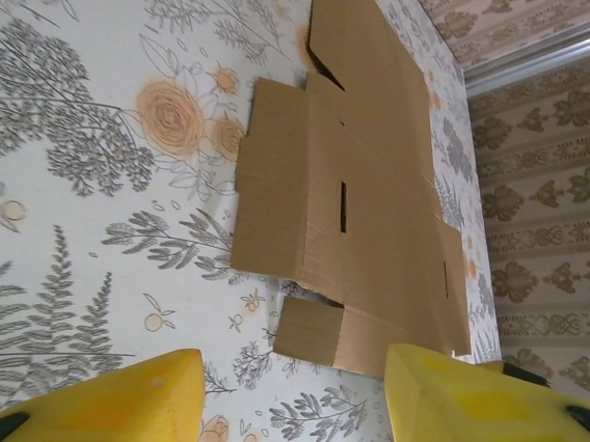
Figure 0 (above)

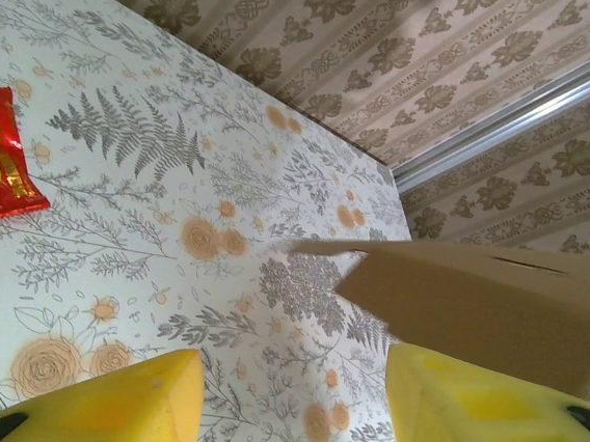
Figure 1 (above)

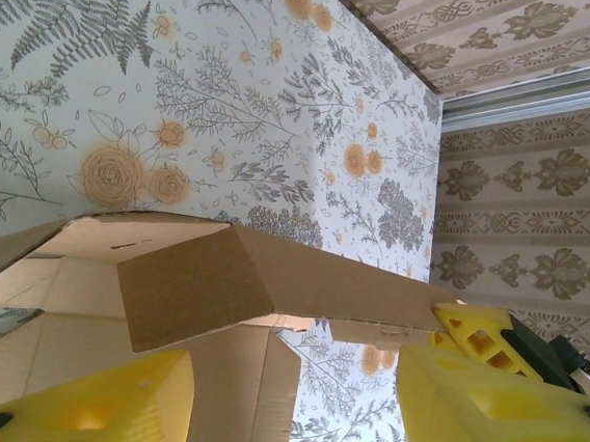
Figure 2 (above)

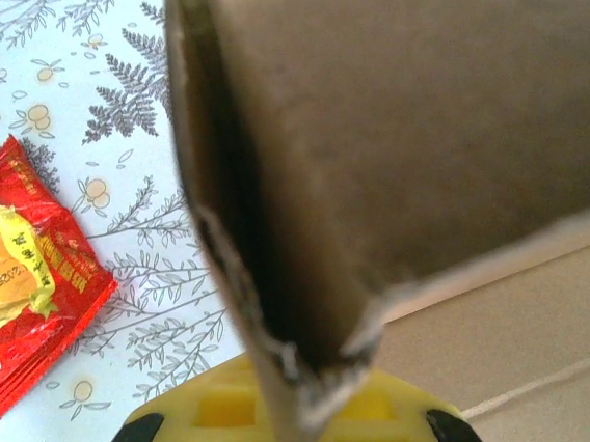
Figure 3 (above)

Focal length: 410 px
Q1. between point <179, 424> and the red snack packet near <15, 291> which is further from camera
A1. The red snack packet near <15, 291>, I'd say.

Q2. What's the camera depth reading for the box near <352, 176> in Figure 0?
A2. Maybe 30.5 cm.

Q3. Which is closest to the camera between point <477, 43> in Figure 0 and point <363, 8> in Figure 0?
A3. Should be point <363, 8> in Figure 0.

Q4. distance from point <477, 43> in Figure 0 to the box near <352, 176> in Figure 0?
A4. Estimated: 58.3 cm.

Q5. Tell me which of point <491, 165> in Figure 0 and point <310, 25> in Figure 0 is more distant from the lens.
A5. Point <491, 165> in Figure 0 is further.

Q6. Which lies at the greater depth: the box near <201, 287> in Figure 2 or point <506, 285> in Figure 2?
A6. That's point <506, 285> in Figure 2.

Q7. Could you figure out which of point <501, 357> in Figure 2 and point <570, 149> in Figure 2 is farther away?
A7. Point <570, 149> in Figure 2 is further.

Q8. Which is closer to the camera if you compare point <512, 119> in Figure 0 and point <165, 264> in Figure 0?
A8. The nearer one is point <165, 264> in Figure 0.

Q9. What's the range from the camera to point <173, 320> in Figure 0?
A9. Estimated at 19.1 cm.

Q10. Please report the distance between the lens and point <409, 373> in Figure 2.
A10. 8.5 cm, roughly.

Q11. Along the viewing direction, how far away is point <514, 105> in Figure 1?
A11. The depth is 72.6 cm.

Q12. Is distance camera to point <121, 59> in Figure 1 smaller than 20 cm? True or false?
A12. False

